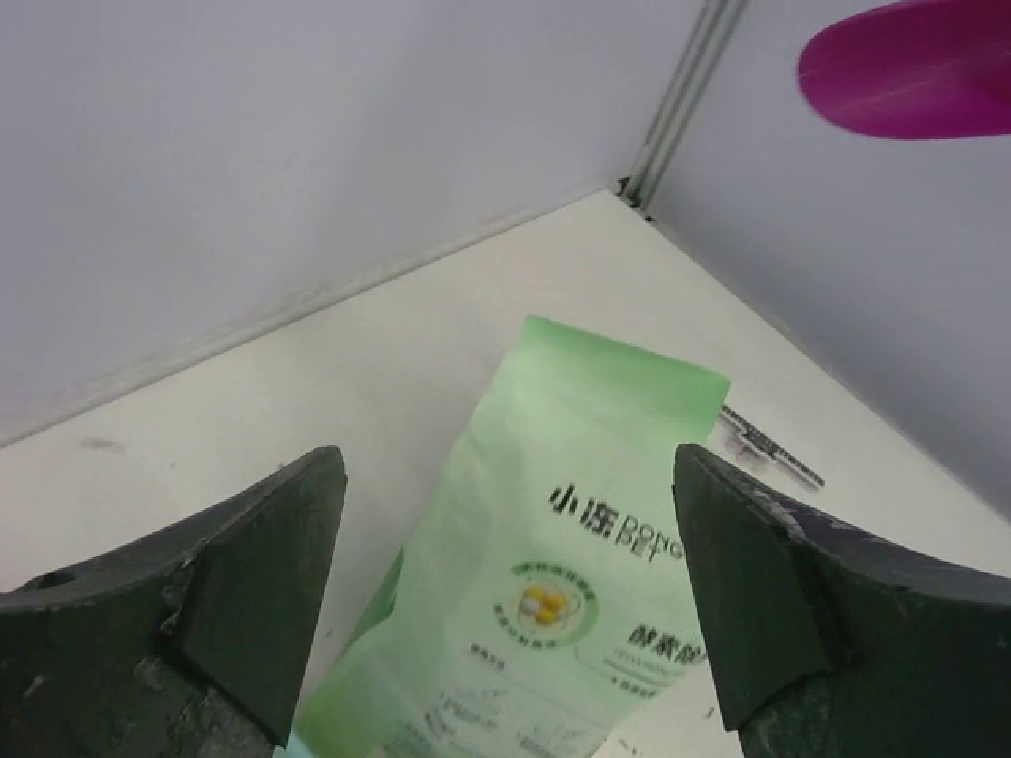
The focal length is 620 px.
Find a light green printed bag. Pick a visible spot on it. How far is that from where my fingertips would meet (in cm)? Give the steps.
Where the fingertips would meet: at (505, 457), depth ≈ 14.9 cm
Light green printed bag: at (531, 616), depth ≈ 27.9 cm
Ahead = object depth − fingertip depth = 27.9 − 14.9 = 13.0 cm
Right of the fingertips ≈ 1.0 cm
Down from the fingertips ≈ 8.9 cm
Straight-line distance = √(ahead² + right² + down²) = √(13.0² + 1.0² + 8.9²) = 15.8 cm
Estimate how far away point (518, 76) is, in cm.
56.4
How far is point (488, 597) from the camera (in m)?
0.280
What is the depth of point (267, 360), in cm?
55.4
